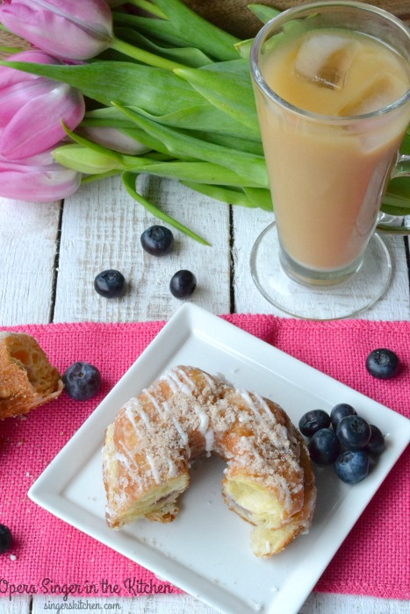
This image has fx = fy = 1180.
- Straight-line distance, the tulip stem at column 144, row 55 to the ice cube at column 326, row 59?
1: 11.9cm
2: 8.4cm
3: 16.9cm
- 1
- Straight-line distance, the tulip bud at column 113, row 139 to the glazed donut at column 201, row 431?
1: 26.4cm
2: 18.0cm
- 2
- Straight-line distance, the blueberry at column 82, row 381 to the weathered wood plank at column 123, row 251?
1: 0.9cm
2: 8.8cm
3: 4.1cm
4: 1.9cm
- 2
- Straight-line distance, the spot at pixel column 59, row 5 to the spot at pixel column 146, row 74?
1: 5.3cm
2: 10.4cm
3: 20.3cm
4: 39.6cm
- 1
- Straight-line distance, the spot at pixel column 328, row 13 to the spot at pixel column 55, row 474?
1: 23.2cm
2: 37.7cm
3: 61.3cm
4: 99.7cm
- 1
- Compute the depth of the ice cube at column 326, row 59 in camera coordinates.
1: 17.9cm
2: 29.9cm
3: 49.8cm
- 3
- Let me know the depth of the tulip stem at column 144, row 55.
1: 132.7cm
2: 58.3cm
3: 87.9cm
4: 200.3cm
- 2
